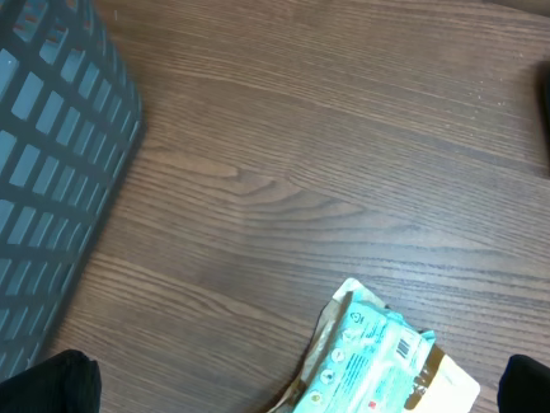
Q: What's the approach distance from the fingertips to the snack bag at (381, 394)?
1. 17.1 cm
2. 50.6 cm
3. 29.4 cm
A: 1
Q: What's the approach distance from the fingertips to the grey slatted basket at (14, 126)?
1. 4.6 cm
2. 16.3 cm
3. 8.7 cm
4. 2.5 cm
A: 2
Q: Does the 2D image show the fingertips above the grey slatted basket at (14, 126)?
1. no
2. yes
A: 1
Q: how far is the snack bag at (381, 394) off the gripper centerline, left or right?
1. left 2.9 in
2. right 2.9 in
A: 2
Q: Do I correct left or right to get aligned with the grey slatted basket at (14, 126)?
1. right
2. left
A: 2
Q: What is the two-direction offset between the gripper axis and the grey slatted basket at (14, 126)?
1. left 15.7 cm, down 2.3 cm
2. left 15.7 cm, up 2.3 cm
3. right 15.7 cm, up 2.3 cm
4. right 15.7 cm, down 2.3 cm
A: 2
